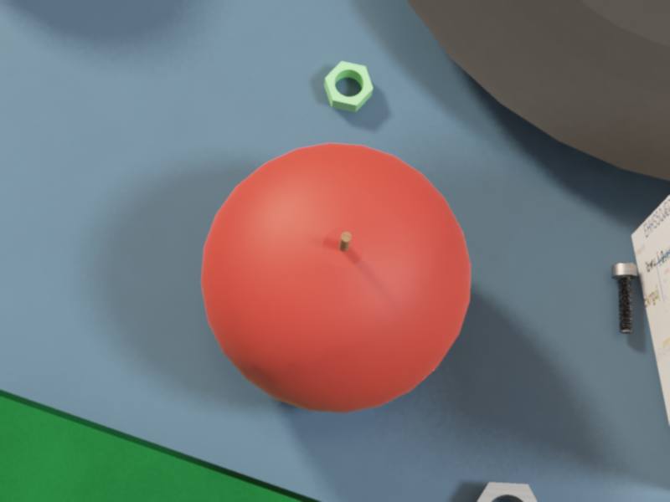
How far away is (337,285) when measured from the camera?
395mm

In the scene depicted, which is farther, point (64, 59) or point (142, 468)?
point (64, 59)

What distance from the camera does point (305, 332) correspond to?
1.303 ft

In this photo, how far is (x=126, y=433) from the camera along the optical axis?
440 millimetres

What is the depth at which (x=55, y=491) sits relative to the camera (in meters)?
0.433

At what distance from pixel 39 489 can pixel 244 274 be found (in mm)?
89

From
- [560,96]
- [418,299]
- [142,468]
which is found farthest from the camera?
[560,96]

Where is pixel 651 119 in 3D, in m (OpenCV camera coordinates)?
(0.095, -0.040, 0.468)

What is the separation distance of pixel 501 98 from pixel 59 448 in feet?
0.535

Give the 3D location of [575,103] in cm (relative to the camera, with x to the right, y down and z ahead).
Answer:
(7.2, -4.4, 46.5)

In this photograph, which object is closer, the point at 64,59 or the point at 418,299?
the point at 418,299

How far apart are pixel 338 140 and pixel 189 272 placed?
0.061 m

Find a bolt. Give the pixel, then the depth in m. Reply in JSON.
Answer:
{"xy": [624, 293], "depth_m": 0.463}

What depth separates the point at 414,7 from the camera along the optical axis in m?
0.465

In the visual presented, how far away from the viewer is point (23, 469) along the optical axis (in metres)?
0.434

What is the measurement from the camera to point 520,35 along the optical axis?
18.63 inches

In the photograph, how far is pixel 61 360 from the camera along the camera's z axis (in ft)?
1.490

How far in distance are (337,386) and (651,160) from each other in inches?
4.85
